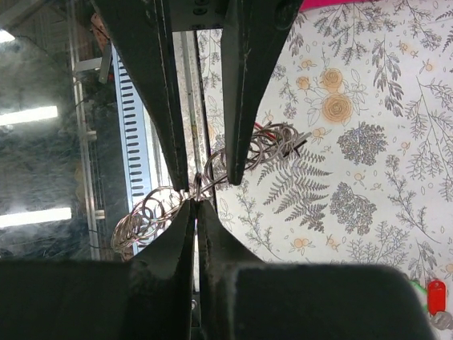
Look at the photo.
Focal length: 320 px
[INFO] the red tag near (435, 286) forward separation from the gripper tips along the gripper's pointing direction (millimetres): 56
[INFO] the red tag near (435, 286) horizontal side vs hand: right
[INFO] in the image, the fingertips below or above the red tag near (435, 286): above
